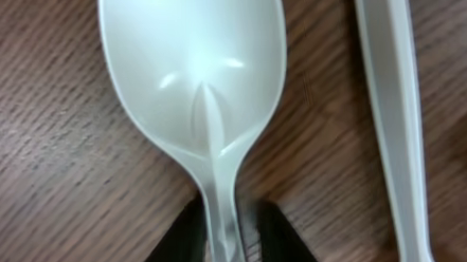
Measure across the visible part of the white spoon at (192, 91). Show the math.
True size ≈ 4.1 cm
Endpoints: (117, 91), (281, 91)
Size in the image = 281 − 117 = 164 px
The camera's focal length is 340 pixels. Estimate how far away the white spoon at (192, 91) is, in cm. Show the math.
Distance = focal length × true size ÷ size in the image = 340 × 4.1 ÷ 164 = 8.5 cm
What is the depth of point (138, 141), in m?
0.092
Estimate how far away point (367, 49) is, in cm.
8.4
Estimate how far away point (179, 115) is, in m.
0.088
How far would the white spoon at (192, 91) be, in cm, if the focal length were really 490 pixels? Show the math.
Distance = focal length × true size ÷ size in the image = 490 × 4.1 ÷ 164 = 12.2 cm
